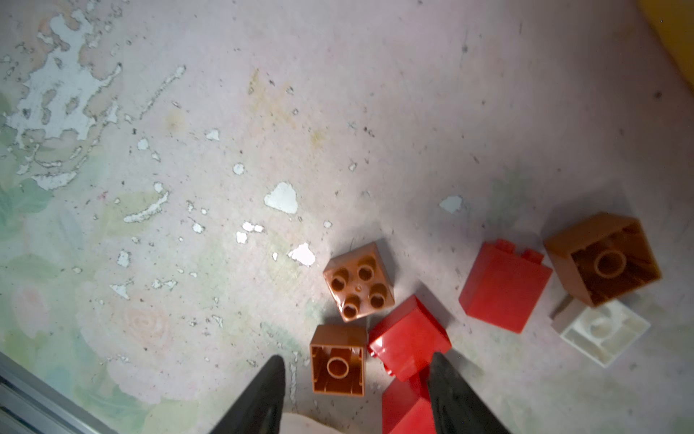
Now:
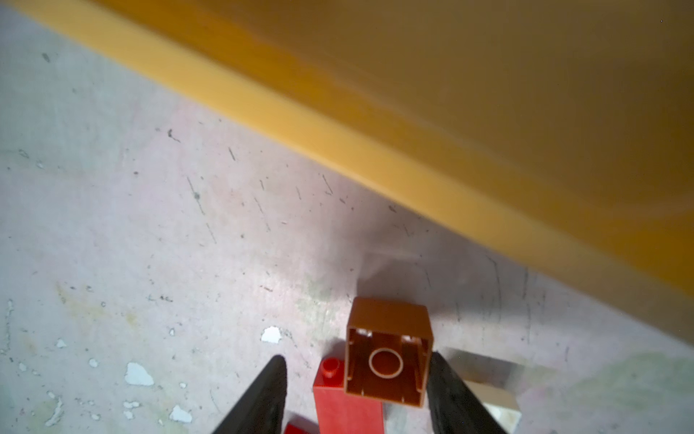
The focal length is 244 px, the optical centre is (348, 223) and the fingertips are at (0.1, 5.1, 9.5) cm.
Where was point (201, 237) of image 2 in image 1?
[443, 87]
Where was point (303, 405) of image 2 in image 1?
[438, 281]
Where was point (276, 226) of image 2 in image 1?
[519, 106]
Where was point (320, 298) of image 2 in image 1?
[517, 185]
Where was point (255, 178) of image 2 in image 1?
[527, 57]
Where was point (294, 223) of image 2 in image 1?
[536, 110]
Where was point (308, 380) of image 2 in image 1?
[459, 258]
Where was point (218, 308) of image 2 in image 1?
[416, 160]
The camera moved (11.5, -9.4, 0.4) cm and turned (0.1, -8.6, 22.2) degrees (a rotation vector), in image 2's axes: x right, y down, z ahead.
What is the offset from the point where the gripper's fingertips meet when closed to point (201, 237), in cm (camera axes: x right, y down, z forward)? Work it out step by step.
Match in image 1: (443, 87)
Lens distortion: small
With the camera's turn undone = (443, 87) rotated by (-0.1, 8.6, -22.2) degrees = (423, 46)
Parallax in x = 423 - 201 = 222 px
Pixels from centre = 423 - 348 = 75 px
Depth = (focal length · move right - pixels from centre · move ahead) / parallax = (244 · 11.5 - 75 · 0.4) / 222 = (2806 - 30) / 222 = 2776 / 222 = 12.5 cm
Right of the camera = (x - centre x) · depth / focal length = (201 - 348) · 12.5 / 244 = -7.5 cm
Down from the camera = (y - centre y) · depth / focal length = (237 - 223) · 12.5 / 244 = 0.7 cm
Offset = (right, down, depth) - fingertips = (-7.5, 0.7, 12.5) - (0.1, 5.1, 9.5) = (-7.6, -4.4, 3.0) cm
Would the fingertips close on that exact spot? no
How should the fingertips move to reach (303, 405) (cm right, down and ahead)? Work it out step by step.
Match in image 1: (438, 281)
Lens distortion: small
With the camera's turn undone = (438, 281) rotated by (-0.1, 8.6, -22.2) degrees = (499, 237)
Parallax in x = 499 - 303 = 196 px
Pixels from centre = 499 - 348 = 151 px
Depth = (focal length · move right - pixels from centre · move ahead) / parallax = (244 · 11.5 - 151 · 0.4) / 196 = (2806 - 60.4) / 196 = 2745.6 / 196 = 14.0 cm
Right of the camera ≈ -2.6 cm
Down from the camera ≈ 9.7 cm
Offset = (right, down, depth) - fingertips = (-2.6, 9.7, 14.0) - (0.1, 5.1, 9.5) = (-2.7, 4.6, 4.5) cm
Would the fingertips close on that exact spot? no
